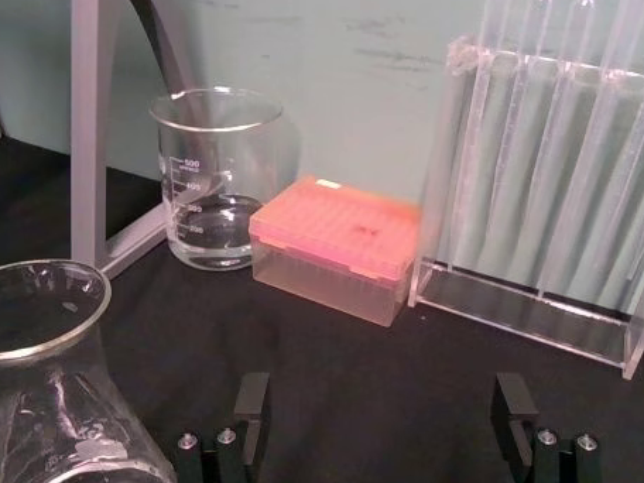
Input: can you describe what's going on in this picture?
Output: it's a lab-style setup on a black surface against a pale wall, seen from just above two black gripper fingers. there's a glass beaker with some clear liquid, a box with a pinkish-orange lid, and a clear rack holding long transparent tubes. part of a big glass flask shows at the lower left, and a grey frame stands behind it.
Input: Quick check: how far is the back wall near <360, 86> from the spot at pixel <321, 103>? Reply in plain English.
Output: Close to 3.8 centimeters.
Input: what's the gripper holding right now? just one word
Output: nothing
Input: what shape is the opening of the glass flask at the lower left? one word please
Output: round
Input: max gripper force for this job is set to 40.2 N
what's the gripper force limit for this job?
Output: the gripper force limit is 40.2 N.
